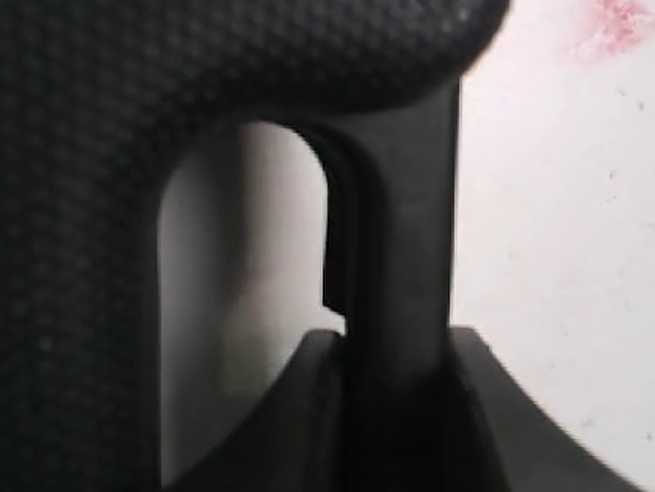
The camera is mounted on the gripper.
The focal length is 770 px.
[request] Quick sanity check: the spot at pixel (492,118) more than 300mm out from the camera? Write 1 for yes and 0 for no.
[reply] 0
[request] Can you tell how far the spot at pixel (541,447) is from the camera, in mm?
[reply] 82mm
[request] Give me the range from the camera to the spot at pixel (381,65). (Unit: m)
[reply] 0.074m
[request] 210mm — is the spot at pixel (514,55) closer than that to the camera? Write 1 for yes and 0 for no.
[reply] 1
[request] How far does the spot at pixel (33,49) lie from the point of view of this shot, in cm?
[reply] 6.6cm
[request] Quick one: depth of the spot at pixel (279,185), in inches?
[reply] 5.4in
